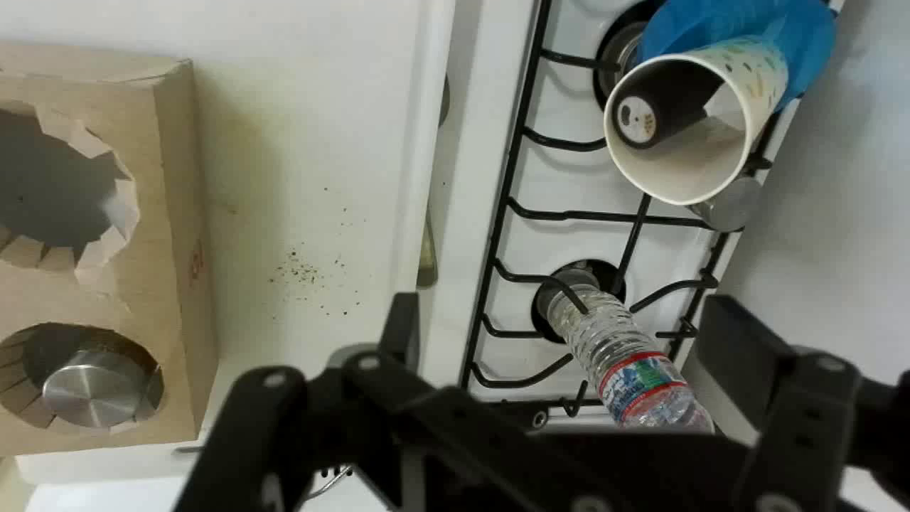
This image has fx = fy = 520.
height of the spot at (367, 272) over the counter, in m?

around 0.000 meters

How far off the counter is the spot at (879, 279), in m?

around 0.056 meters

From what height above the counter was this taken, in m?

around 0.332 meters

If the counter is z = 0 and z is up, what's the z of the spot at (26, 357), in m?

around 0.072 meters

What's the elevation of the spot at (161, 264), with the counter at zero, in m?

around 0.077 meters

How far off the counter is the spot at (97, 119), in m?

around 0.077 meters

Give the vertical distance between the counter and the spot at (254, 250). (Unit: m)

around 0.000 meters

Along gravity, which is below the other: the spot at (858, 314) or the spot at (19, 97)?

the spot at (858, 314)

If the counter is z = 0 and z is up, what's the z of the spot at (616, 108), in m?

around 0.036 meters

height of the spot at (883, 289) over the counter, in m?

around 0.061 meters

